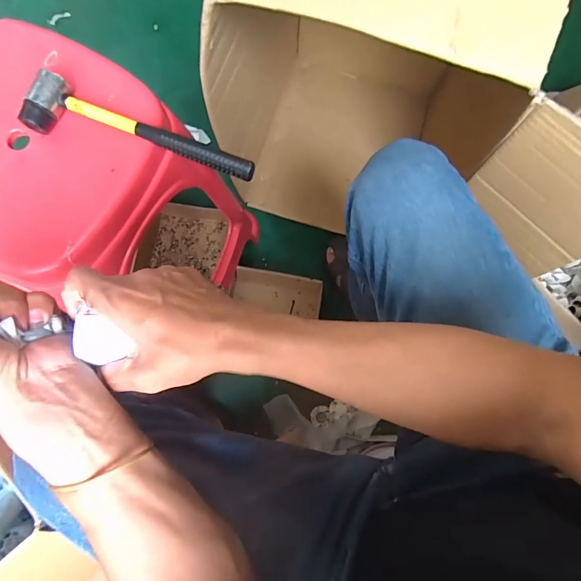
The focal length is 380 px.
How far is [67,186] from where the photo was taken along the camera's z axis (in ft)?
1.360

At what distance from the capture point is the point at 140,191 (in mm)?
435

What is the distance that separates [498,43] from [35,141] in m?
0.494

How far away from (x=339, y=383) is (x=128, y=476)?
0.514 ft

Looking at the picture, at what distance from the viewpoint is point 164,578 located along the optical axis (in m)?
0.255

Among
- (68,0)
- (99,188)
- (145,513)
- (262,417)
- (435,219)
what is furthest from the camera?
(68,0)

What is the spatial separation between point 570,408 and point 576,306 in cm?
63.0

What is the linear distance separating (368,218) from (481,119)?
24.28 inches

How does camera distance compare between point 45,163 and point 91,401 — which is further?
point 45,163

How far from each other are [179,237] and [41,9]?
2.189 ft

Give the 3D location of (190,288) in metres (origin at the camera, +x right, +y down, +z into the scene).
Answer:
(-0.074, -0.002, 0.283)

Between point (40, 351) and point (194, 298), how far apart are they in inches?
4.23

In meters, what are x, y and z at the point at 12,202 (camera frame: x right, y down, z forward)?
(-0.293, -0.093, 0.405)

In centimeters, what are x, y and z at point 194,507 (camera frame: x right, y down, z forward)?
(-7.2, 16.3, 28.9)

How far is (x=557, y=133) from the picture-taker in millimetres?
403

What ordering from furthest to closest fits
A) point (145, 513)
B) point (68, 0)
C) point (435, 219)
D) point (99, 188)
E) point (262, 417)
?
point (68, 0) → point (262, 417) → point (99, 188) → point (435, 219) → point (145, 513)

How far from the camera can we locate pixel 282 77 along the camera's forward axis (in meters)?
0.830

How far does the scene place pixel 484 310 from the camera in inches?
13.98

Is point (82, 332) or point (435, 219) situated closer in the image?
point (82, 332)

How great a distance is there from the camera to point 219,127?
618 mm

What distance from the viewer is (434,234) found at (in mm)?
349

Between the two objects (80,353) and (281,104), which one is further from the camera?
(281,104)

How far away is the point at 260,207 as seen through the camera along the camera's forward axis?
0.852 m
